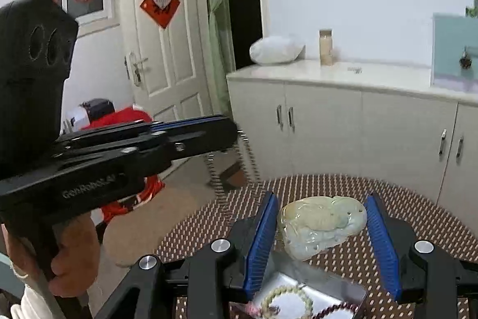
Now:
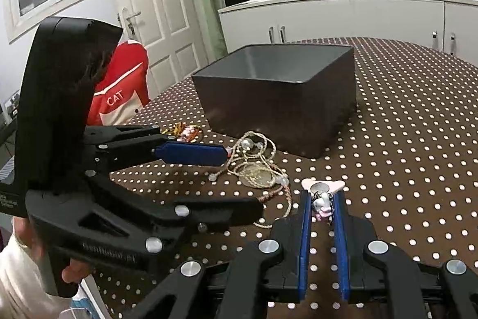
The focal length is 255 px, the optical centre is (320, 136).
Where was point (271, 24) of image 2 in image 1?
[279, 103]
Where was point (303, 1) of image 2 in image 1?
[314, 85]
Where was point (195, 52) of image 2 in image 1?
[200, 102]
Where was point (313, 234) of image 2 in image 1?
out of view
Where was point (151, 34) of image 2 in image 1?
[157, 81]
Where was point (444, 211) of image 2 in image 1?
out of view
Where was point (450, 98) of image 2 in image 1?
hidden
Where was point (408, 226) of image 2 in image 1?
out of view
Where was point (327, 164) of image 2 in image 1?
out of view
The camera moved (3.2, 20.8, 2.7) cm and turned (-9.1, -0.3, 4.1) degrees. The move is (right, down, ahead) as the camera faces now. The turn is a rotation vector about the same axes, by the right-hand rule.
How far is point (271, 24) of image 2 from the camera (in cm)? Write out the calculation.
Match in image 1: (279, 103)
Lens distortion: too large to triangulate
Estimated depth ~ 113.8 cm
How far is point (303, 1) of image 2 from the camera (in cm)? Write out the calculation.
Match in image 1: (314, 85)
Lens distortion: too large to triangulate
Estimated depth ~ 100.2 cm
